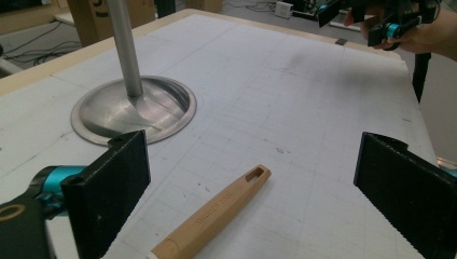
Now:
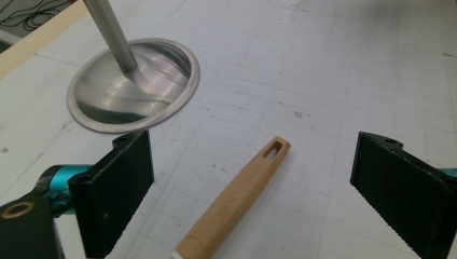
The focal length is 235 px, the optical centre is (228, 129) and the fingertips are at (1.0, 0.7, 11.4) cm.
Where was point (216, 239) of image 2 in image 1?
[193, 244]
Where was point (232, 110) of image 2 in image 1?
[221, 140]
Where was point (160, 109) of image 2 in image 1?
[154, 132]
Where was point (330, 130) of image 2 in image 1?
[307, 166]
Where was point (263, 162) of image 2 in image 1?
[245, 183]
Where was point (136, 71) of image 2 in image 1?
[140, 98]
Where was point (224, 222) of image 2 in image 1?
[203, 230]
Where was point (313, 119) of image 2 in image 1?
[292, 155]
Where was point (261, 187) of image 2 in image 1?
[241, 205]
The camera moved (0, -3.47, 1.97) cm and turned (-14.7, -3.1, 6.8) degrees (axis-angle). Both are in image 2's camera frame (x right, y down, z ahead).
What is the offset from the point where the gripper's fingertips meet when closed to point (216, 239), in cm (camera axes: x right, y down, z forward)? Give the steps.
Match in image 1: (193, 244)
Lens distortion: small
Without the rotation = (193, 244) rotated by (14.7, 3.1, -6.8) degrees = (218, 178)
Parallax in y = 178 - 239 = -61 px
Pixels from centre = 178 - 129 = 49 px
Depth = (focal length * move down - pixels from centre * move ahead) / parallax = (235 * (-3.47) - 49 * 1.97) / (-61) = (-815.45 - 96.53) / (-61) = -911.98 / (-61) = 15.0 cm
Right of the camera = (x - centre x) * depth / focal length = (216 - 228) * 15.0 / 235 = -0.8 cm
Down from the camera = (y - centre y) * depth / focal length = (239 - 129) * 15.0 / 235 = 7.0 cm
Offset = (right, down, depth) - fingertips = (-0.8, 7.0, 15.0) - (1.0, 0.7, 11.4) = (-1.8, 6.3, 3.6) cm
Would closing now pinch that exact spot? no
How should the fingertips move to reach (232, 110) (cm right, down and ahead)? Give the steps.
Match in image 1: (221, 140)
Lens distortion: small
Without the rotation = (221, 140) rotated by (14.7, 3.1, -6.8) degrees = (231, 79)
Parallax in y = 79 - 110 = -31 px
Pixels from centre = 79 - 129 = -50 px
Depth = (focal length * move down - pixels from centre * move ahead) / parallax = (235 * (-3.47) - (-50) * 1.97) / (-31) = (-815.45 - (-98.5)) / (-31) = -716.95 / (-31) = 23.1 cm
Right of the camera = (x - centre x) * depth / focal length = (232 - 228) * 23.1 / 235 = 0.4 cm
Down from the camera = (y - centre y) * depth / focal length = (110 - 129) * 23.1 / 235 = -1.9 cm
Offset = (right, down, depth) - fingertips = (0.4, -1.9, 23.1) - (1.0, 0.7, 11.4) = (-0.6, -2.6, 11.7) cm
Would closing now pinch that exact spot? no
